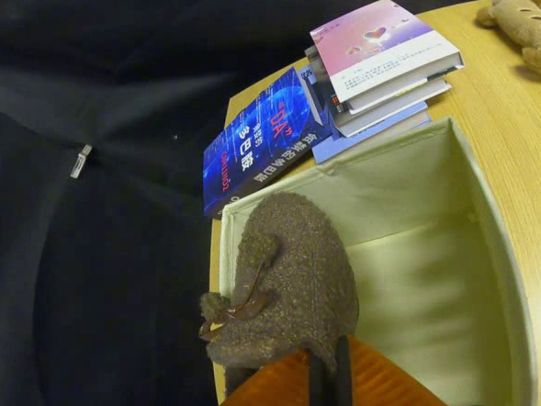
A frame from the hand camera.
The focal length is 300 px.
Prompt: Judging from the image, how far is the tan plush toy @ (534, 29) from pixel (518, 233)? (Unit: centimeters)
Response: About 33.3 centimeters.

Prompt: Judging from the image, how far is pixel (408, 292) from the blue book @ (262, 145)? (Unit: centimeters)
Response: About 31.1 centimeters.

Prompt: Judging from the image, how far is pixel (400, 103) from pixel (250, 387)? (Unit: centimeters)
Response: About 36.8 centimeters.

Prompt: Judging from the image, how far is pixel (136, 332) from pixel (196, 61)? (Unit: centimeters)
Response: About 79.5 centimeters.

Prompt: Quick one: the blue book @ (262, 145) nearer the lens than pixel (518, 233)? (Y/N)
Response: N

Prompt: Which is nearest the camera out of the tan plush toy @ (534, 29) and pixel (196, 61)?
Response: That's the tan plush toy @ (534, 29).

